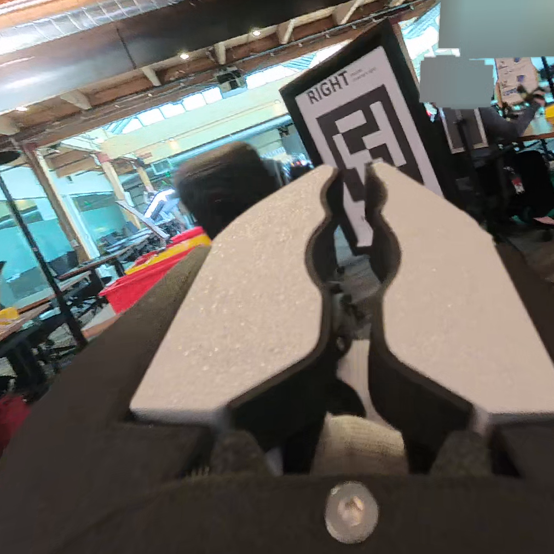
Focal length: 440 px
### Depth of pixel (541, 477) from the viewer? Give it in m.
Relative to the camera, pixel (541, 477) sits at a depth of 0.055 meters.

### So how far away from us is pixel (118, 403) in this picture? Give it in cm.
The distance from the camera to pixel (118, 403) is 7.3 centimeters.

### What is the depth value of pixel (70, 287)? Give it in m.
In this image, the depth of pixel (70, 287) is roughly 5.064 meters.

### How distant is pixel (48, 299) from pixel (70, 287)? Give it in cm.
Between pixel (70, 287) and pixel (48, 299), the distance is 71.5 centimeters.

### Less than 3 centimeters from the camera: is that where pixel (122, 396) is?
Nope

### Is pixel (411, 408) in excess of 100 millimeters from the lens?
Nope

